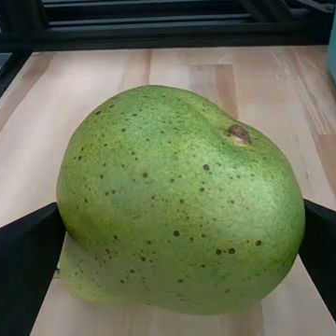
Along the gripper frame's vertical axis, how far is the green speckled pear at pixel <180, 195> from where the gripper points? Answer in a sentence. That's 2.1 cm up, gripper frame.
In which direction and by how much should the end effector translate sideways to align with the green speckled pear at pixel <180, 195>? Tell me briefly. Estimate: 0.4 cm to the left.
